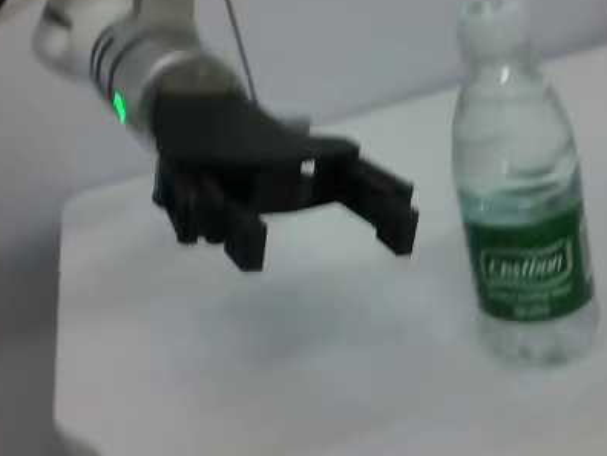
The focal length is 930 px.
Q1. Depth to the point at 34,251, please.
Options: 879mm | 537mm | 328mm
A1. 879mm

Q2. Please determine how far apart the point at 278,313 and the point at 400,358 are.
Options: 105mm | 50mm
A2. 105mm

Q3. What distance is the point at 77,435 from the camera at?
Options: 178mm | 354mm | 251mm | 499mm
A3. 499mm

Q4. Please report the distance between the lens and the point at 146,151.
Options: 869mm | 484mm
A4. 869mm

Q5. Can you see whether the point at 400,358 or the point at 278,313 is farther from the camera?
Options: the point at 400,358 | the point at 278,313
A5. the point at 278,313

